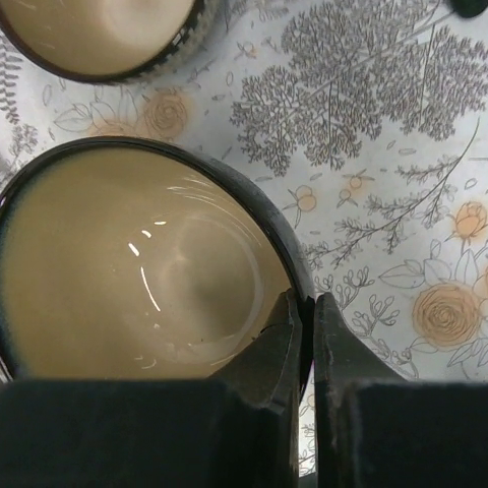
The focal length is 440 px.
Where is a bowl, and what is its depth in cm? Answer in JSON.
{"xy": [96, 41], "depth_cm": 23.6}
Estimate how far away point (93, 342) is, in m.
0.177
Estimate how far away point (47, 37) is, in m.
0.214
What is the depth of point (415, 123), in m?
0.241
